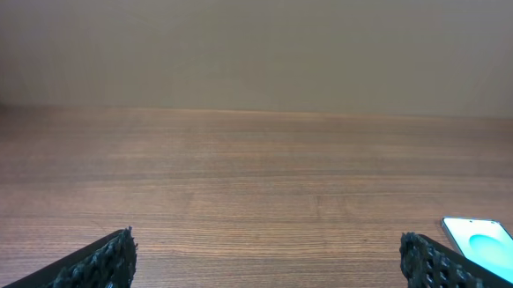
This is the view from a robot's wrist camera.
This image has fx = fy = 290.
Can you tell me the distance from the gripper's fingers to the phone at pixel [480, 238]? About 0.337 m
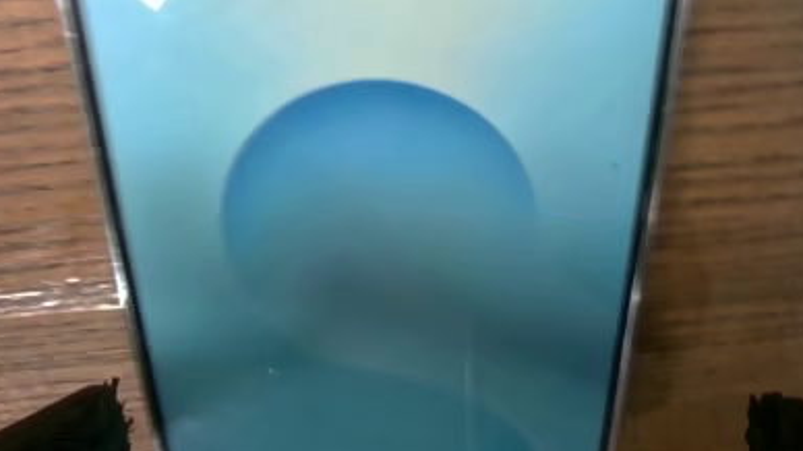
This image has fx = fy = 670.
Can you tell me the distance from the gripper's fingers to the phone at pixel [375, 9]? About 0.058 m
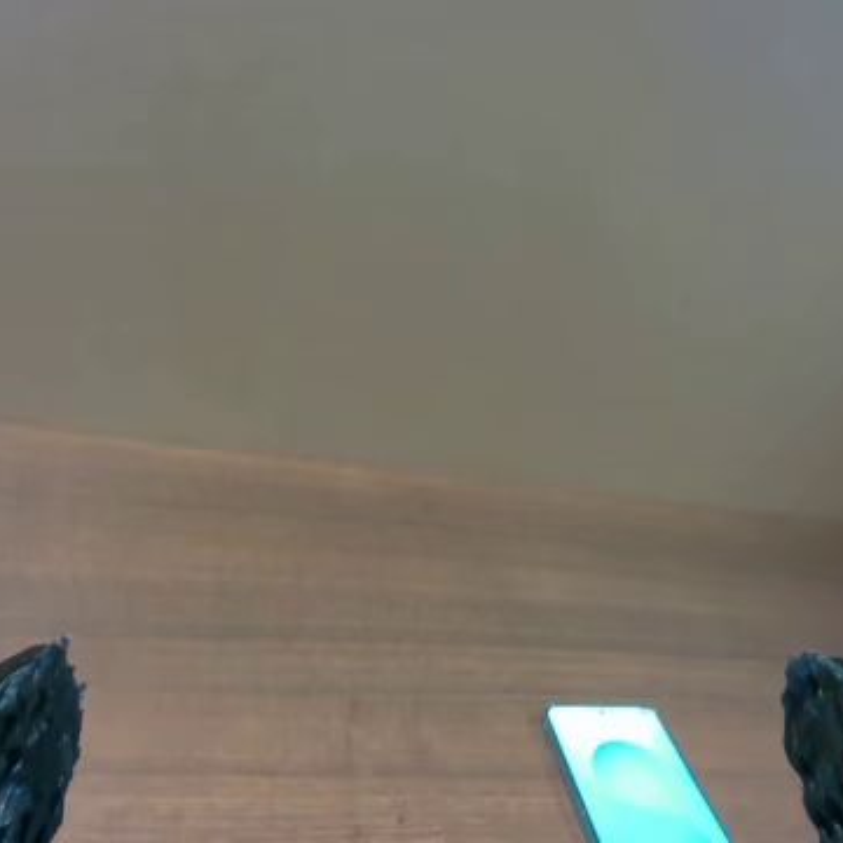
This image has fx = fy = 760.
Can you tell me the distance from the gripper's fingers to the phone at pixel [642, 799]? About 0.332 m
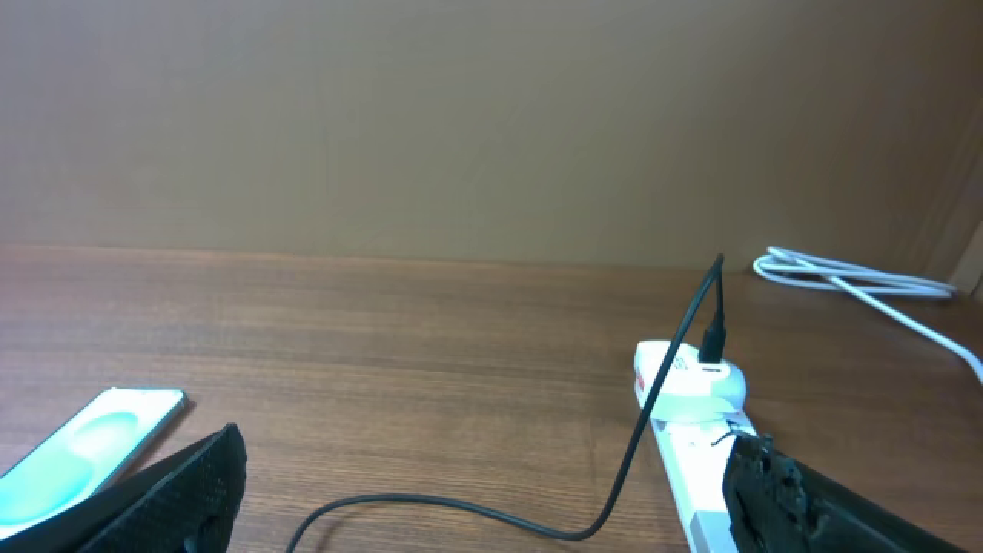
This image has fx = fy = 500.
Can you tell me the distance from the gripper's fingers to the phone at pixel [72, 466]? About 0.355 m
